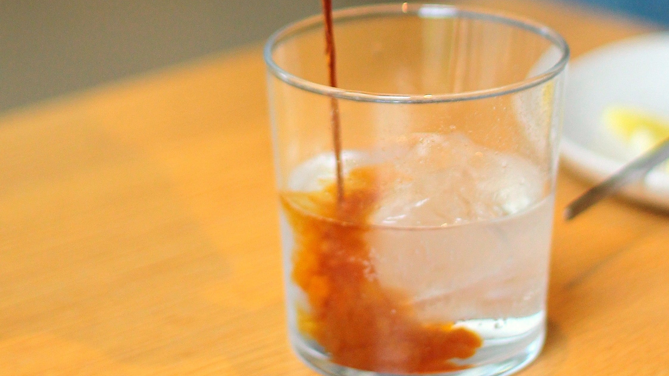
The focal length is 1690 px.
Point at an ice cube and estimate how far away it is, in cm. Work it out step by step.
Position in the image: (454, 183)
Endpoints: (382, 189), (542, 178)
Size in pixels = √((542 − 382)² + (189 − 178)²) = 160 px
Actual size ≈ 4.3 cm
Depth = focal length × actual size / size in pixels = 1690 × 4.3 / 160 = 45.4 cm
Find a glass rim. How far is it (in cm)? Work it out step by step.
Position in the image: (420, 14)
Endpoints: (264, 53), (567, 50)
Size in pixels = √((567 − 264)² + (53 − 50)²) = 303 px
Actual size ≈ 8.7 cm
Depth = focal length × actual size / size in pixels = 1690 × 8.7 / 303 = 48.5 cm
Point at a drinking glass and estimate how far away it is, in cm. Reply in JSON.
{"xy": [418, 192], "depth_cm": 45.1}
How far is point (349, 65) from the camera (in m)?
0.52
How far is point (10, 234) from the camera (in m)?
0.54
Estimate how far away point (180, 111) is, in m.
0.64
